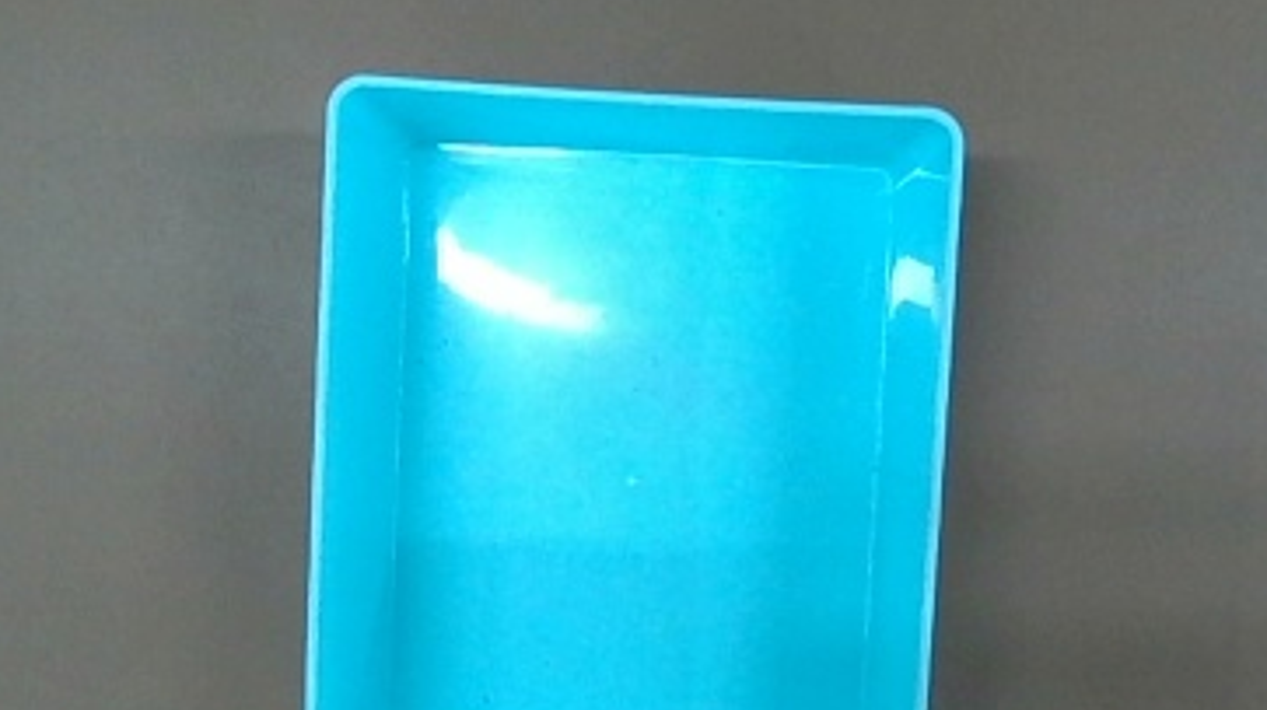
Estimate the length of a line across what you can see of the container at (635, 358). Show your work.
True size ~ 24.7 cm
Edges: (312, 488), (937, 524)
Apparent size = sqrt((937 - 312)**2 + (524 - 488)**2) = 626 px
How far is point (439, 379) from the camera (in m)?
0.615
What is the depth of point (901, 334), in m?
0.594
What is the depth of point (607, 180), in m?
0.612
